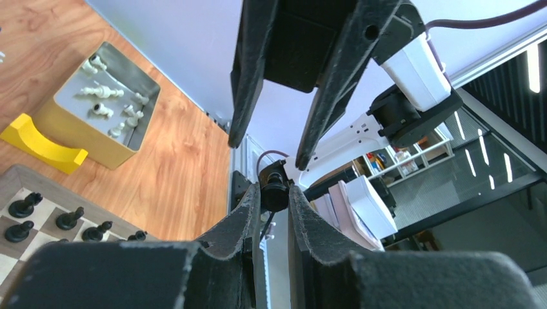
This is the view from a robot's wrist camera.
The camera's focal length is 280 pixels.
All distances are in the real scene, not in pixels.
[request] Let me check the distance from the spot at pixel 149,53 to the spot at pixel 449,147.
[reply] Roughly 191.4 in.
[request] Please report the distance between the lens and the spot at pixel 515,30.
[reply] Roughly 28.9 in.
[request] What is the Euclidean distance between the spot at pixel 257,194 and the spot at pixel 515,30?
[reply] Roughly 37.5 in.
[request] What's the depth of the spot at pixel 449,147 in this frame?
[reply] Roughly 175.3 in.
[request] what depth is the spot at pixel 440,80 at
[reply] Roughly 15.2 in.
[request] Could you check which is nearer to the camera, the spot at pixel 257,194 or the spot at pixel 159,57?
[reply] The spot at pixel 257,194.
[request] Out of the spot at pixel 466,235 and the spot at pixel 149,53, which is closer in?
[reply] The spot at pixel 149,53.
